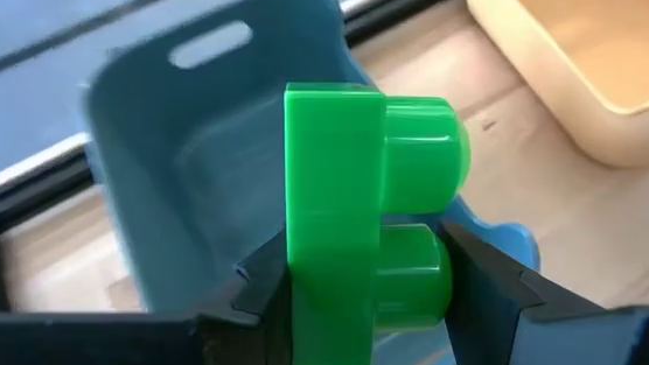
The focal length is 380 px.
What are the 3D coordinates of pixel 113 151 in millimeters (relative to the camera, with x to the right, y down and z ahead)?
(-100, -15, 182)

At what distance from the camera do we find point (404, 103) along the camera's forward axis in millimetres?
83

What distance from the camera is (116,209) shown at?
0.521 feet

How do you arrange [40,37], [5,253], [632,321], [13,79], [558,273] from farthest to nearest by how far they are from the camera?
1. [40,37]
2. [13,79]
3. [5,253]
4. [558,273]
5. [632,321]

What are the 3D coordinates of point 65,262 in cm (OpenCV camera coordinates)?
(-15.8, 4.9, 23.5)

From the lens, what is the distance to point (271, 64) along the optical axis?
0.24 metres

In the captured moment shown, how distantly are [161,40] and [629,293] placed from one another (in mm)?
289

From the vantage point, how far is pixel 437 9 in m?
0.29

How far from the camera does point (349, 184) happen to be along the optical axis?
7.6cm

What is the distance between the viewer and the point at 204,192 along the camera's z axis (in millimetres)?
244

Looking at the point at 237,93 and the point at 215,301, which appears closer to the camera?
the point at 215,301

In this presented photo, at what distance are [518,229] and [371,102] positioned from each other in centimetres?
10.8

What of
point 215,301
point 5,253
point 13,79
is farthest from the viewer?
point 13,79

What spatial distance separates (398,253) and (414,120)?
30mm

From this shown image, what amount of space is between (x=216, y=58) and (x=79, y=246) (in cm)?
14.4

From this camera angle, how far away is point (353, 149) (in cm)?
7.5

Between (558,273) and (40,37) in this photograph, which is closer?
(558,273)

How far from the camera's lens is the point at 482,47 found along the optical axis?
276mm

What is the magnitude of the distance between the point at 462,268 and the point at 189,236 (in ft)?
0.58

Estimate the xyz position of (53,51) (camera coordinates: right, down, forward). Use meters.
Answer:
(-0.957, -0.462, 1.341)

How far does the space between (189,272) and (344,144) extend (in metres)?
0.15

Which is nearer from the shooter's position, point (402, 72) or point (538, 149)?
point (538, 149)

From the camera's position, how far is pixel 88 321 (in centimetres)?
3.5
